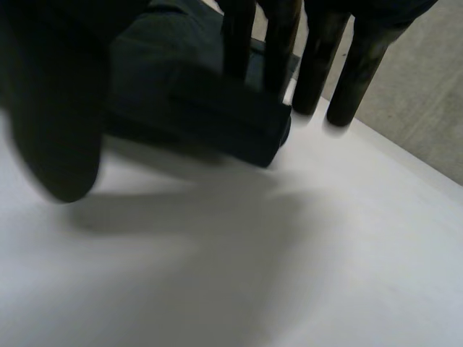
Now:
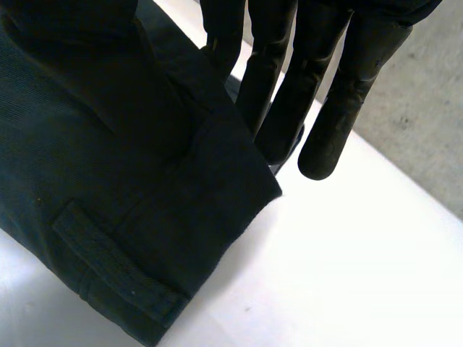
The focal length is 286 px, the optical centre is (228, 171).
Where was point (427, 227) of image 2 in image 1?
out of view
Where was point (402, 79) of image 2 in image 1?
out of view
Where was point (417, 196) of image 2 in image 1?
out of view
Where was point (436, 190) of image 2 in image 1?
out of view
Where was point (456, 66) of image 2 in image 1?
out of view
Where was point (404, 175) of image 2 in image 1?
out of view
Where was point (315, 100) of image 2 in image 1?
[420, 160]
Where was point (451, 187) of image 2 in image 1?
out of view
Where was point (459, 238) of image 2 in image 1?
out of view
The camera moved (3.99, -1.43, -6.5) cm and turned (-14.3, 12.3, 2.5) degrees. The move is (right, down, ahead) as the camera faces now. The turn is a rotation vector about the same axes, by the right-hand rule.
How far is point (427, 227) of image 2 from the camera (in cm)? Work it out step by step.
In image 1: out of view, so can't triangulate
Depth by eye ≈ 43.6 cm
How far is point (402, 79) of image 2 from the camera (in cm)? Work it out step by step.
In image 1: out of view, so can't triangulate
Depth by eye ≈ 53.4 cm
